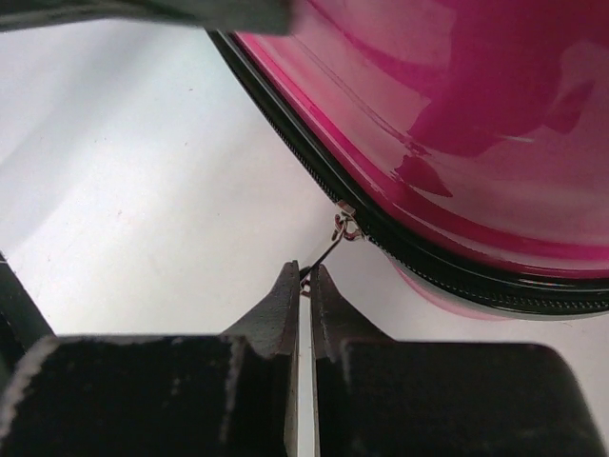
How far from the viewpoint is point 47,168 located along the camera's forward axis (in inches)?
13.77

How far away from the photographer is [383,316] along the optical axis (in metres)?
0.226

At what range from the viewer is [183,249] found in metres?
0.280

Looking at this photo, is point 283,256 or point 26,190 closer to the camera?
point 283,256

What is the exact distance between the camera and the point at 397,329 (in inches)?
8.70

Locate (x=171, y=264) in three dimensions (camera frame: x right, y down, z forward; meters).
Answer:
(-0.101, 0.027, 0.278)

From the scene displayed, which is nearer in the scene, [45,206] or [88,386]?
[88,386]

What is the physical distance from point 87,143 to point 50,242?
0.321 feet

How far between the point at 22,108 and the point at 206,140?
0.239m

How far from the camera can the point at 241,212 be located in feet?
0.910

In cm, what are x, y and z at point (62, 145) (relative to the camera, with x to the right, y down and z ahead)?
(-23.6, -8.1, 35.4)

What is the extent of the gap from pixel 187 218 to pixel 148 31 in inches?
8.95

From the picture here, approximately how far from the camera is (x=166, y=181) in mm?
306

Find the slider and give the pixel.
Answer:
[344,227]

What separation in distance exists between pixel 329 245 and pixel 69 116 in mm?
303

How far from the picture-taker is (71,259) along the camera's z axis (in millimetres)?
305

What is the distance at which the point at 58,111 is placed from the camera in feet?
1.222
